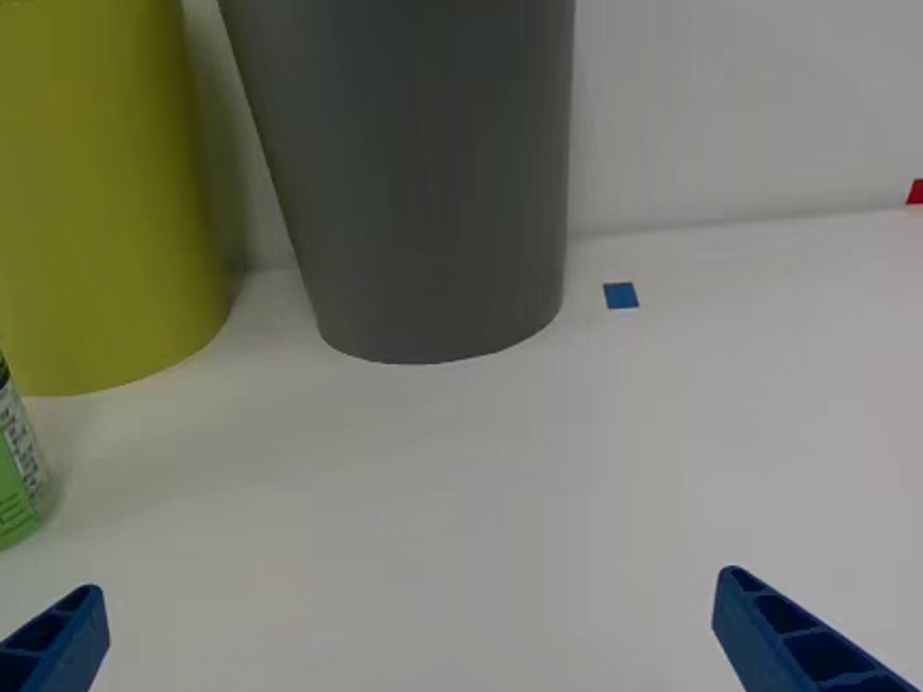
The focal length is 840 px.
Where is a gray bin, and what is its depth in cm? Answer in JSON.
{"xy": [414, 121], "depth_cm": 40.1}
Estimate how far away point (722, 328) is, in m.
0.471
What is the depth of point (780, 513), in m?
0.331
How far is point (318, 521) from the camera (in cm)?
36.2
